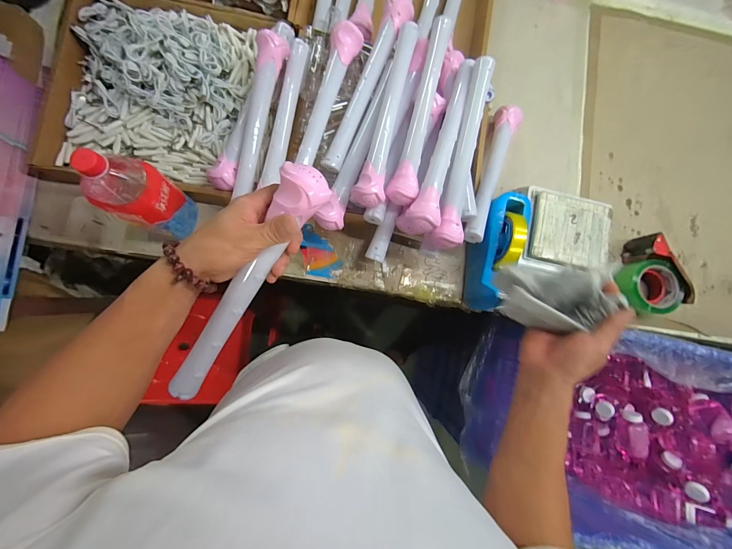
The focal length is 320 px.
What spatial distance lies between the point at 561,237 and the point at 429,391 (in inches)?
27.37

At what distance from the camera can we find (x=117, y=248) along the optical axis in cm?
57.0

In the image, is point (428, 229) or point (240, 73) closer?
point (428, 229)

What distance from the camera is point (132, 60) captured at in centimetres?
54.5

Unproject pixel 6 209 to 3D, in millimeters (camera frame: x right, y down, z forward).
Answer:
(-593, -108, 526)

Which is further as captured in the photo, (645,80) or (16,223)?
(645,80)

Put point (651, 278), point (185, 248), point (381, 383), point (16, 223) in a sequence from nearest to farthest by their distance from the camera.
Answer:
point (185, 248) → point (381, 383) → point (16, 223) → point (651, 278)

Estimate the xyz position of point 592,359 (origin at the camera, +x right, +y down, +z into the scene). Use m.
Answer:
(0.237, 0.089, 0.334)

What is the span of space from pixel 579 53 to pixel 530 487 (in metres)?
0.850

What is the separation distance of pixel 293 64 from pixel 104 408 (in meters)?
0.556

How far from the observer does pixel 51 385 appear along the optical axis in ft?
0.865

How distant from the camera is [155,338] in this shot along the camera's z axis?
29.5cm

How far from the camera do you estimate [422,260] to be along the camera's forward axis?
627 mm

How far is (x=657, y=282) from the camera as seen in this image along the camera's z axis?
0.632 metres

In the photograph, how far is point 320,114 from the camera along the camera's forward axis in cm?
52.9

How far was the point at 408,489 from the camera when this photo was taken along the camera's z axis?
0.734ft

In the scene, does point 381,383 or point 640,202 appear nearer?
point 381,383

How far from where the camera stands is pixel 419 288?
612mm

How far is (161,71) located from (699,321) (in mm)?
1216

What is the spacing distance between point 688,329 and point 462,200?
0.598 metres

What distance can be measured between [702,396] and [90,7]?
54.91 inches

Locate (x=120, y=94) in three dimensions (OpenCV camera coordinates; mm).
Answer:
(-439, -322, 569)

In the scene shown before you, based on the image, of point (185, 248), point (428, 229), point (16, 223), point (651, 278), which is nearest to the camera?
point (185, 248)
